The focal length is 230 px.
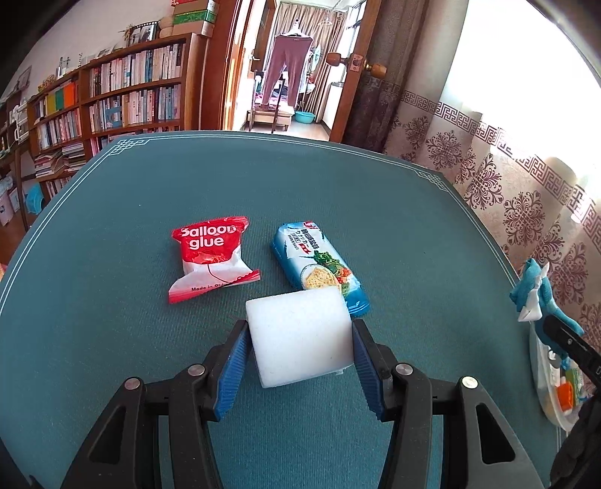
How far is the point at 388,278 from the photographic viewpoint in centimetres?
21.4

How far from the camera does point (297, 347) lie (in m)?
0.101

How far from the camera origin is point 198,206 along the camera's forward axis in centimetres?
22.7

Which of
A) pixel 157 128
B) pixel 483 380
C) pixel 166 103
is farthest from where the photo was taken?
pixel 157 128

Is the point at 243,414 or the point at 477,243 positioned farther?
the point at 477,243

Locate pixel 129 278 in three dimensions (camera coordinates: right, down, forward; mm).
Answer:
(-145, 12, 155)

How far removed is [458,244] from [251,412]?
1.105 ft

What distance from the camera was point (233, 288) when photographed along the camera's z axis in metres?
0.174

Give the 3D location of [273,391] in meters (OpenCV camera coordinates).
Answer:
(-0.018, 0.080, 0.130)

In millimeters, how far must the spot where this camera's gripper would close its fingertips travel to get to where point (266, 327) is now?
31

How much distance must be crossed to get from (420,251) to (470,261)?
0.100 meters

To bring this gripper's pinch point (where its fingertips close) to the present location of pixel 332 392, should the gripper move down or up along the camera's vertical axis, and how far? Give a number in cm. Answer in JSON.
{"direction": "down", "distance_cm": 5.0}

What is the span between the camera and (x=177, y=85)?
2.675 ft

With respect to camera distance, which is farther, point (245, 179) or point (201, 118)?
point (201, 118)

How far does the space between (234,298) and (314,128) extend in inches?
152.00

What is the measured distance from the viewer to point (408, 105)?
632 mm

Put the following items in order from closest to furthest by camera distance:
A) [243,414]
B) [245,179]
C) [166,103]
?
[243,414] < [245,179] < [166,103]

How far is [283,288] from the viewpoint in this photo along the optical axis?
0.183 metres

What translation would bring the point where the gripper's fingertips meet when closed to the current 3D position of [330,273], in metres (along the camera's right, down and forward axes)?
(0.021, -0.028, 0.042)

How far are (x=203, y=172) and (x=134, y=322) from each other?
214 mm

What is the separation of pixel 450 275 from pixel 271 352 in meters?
0.237

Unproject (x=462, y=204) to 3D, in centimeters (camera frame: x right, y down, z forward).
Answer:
(34.6, -12.9, 40.0)

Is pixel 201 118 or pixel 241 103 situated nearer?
pixel 201 118

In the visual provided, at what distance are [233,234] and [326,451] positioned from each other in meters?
0.168

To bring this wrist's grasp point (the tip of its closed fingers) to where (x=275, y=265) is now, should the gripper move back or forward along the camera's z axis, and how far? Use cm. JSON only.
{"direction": "forward", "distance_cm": 6.6}

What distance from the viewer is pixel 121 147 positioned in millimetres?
299

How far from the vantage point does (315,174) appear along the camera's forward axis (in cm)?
31.8
